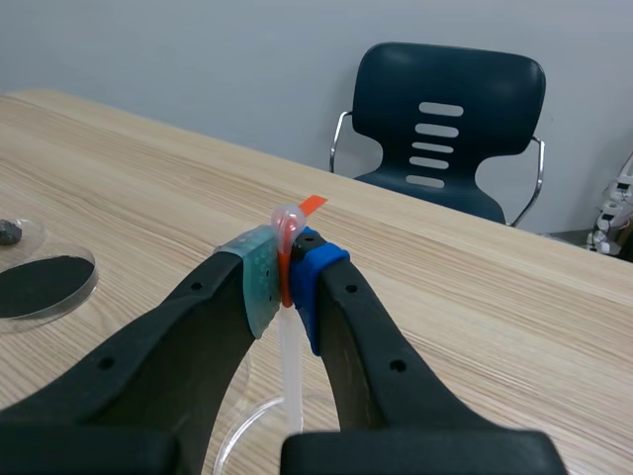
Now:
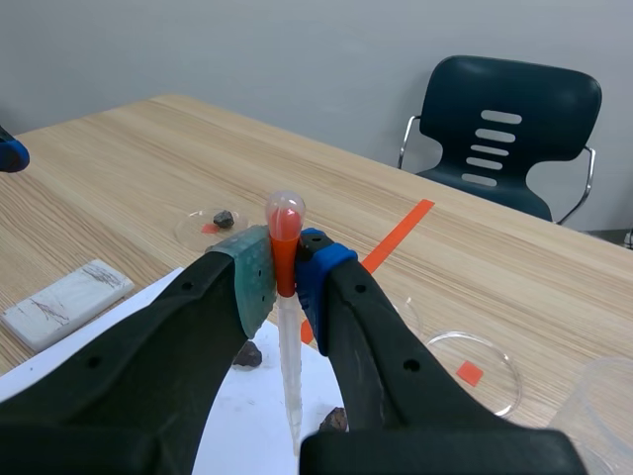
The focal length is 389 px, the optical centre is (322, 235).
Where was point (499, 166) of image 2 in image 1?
[446, 165]
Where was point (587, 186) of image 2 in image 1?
[538, 181]
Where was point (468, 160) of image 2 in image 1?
[411, 160]
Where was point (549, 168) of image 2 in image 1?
[498, 164]
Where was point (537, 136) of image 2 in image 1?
[481, 128]
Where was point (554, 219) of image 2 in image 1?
[507, 220]
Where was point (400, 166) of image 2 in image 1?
[332, 170]
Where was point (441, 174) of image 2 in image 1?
[384, 177]
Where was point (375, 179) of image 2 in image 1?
[258, 175]
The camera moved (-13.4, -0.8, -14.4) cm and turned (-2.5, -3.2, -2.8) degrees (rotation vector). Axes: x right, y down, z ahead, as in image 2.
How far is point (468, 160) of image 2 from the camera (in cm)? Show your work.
Same point in image 1: (411, 160)
Lens distortion: small
Without the rotation = (411, 160) rotated by (2.5, 3.2, 2.8) degrees = (439, 146)
Parallax in x = 439 - 468 = -29 px
Pixels from centre = 439 - 322 = 117 px
Depth = (focal length · move right - pixels from centre · move ahead) / parallax = (389 · (-13.4) - 117 · (-14.4)) / (-29) = (-5212.6 - (-1684.8)) / (-29) = -3527.8 / (-29) = 121.6 cm
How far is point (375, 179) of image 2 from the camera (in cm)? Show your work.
Same point in image 1: (258, 175)
Lens distortion: small
Without the rotation = (258, 175) rotated by (2.5, 3.2, 2.8) degrees = (283, 155)
Parallax in x = 283 - 375 = -92 px
Pixels from centre = 283 - 322 = -39 px
Depth = (focal length · move right - pixels from centre · move ahead) / parallax = (389 · (-13.4) - (-39) · (-14.4)) / (-92) = (-5212.6 - 561.6) / (-92) = -5774.2 / (-92) = 62.8 cm
